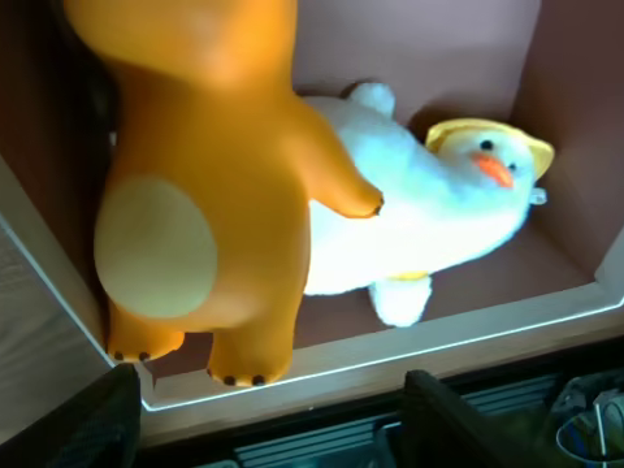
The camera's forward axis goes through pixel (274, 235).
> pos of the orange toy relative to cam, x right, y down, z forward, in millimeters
(-11, -20, 104)
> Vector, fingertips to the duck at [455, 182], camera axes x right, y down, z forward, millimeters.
(68, -53, 61)
